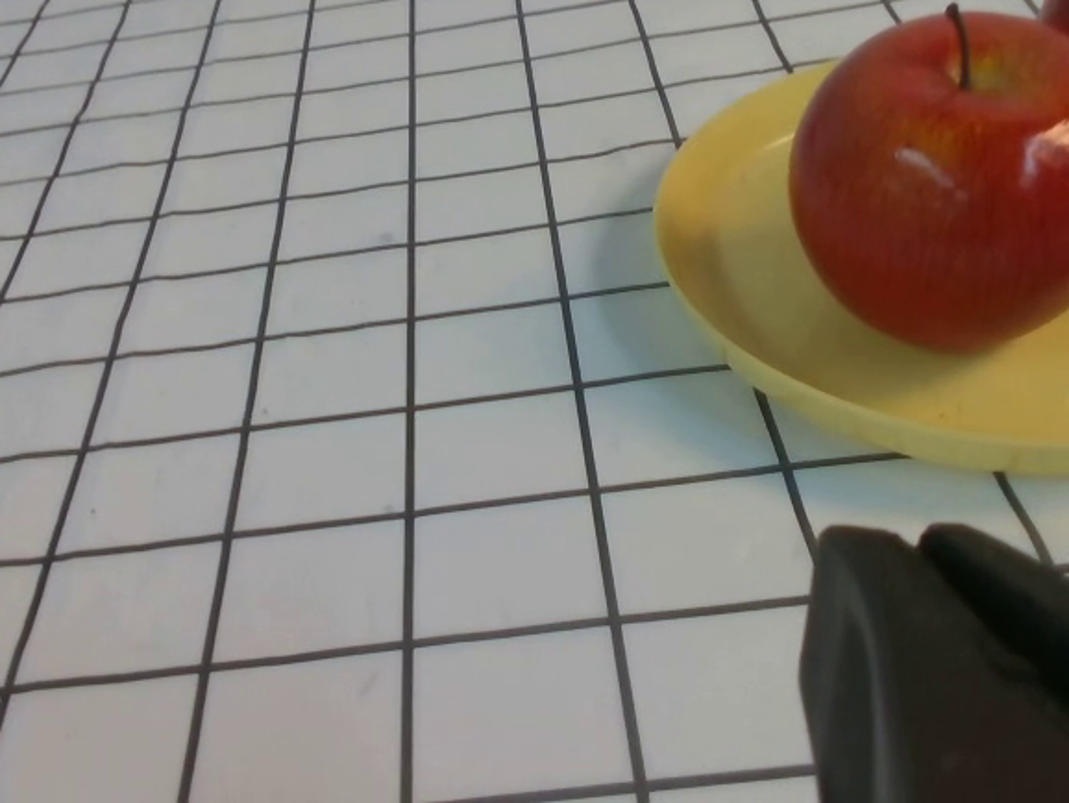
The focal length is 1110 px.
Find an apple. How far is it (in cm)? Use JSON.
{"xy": [940, 174], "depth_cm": 25.3}
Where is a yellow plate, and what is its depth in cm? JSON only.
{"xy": [755, 304], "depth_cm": 32.9}
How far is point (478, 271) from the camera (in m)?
0.368
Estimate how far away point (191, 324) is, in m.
0.371
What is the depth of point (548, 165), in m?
0.406
